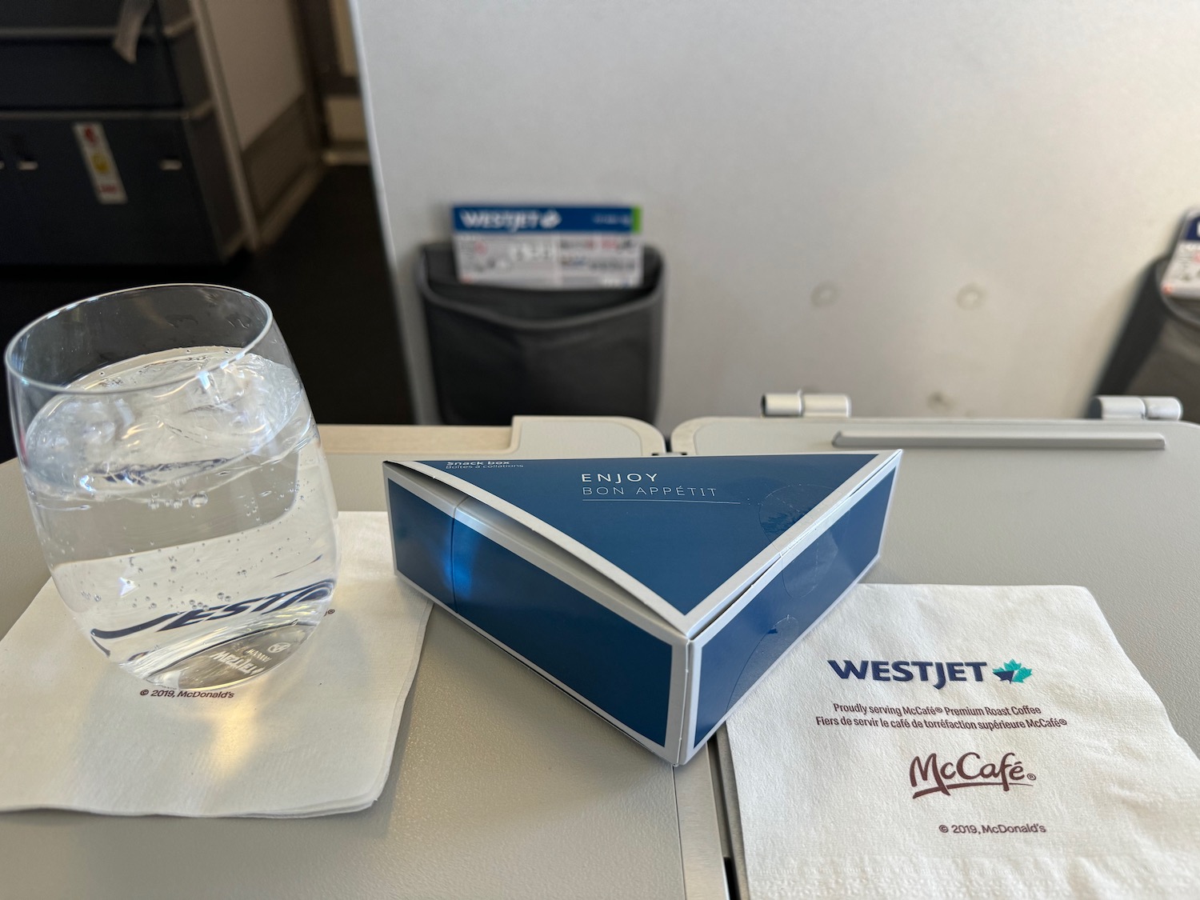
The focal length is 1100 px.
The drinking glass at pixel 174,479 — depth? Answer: roughly 29.1 cm
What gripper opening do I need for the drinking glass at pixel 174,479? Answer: roughly 8.1 cm
